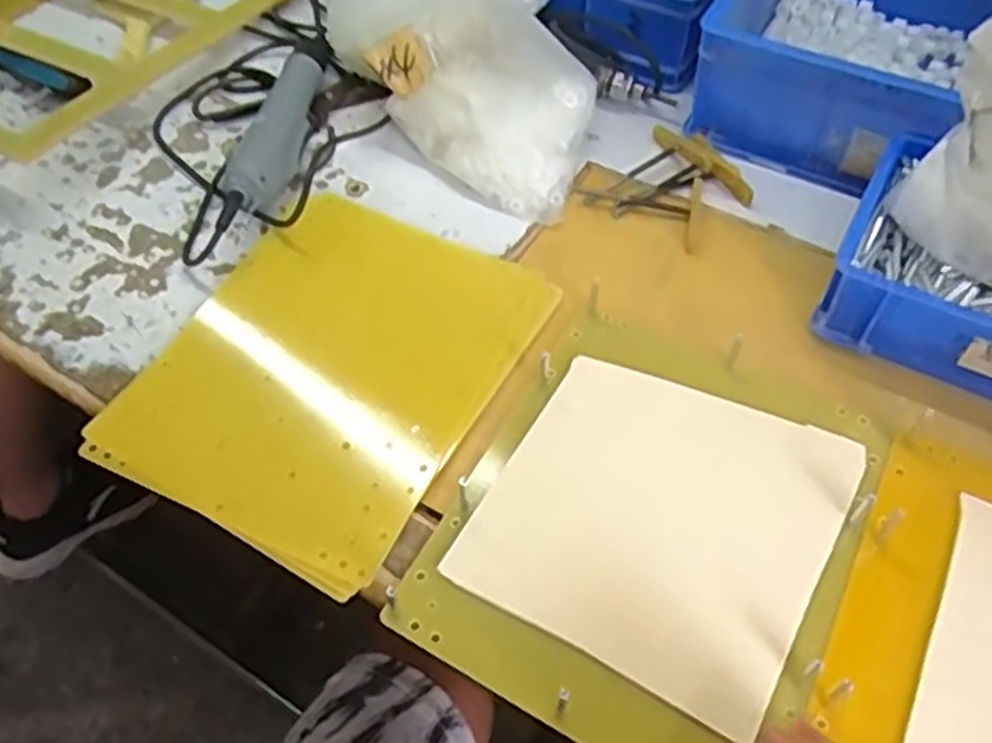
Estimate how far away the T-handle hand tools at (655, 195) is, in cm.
60.6
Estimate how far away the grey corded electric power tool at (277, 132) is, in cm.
64.3
